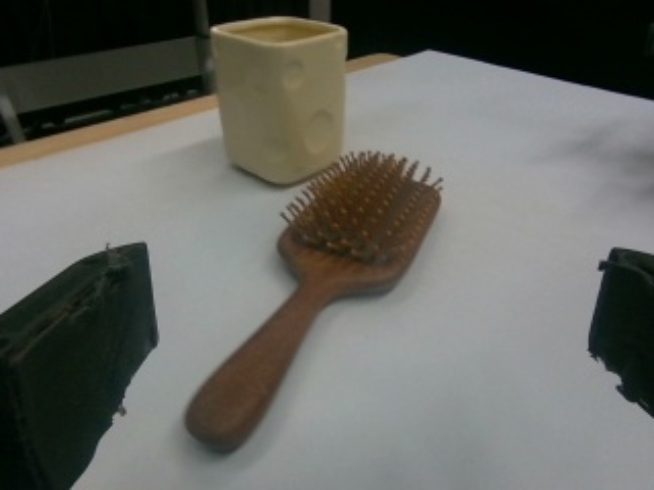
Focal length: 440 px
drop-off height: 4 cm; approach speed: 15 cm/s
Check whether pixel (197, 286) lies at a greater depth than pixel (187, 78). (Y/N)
N
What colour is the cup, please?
Pale yellow
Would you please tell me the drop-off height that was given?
The drop-off height given is 4 cm.
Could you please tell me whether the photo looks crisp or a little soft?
A little soft
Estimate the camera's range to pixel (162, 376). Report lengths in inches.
8.3 inches
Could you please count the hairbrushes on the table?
There is one hairbrush on the table.
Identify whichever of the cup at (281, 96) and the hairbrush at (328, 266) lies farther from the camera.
The cup
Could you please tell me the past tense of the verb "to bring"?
Brought
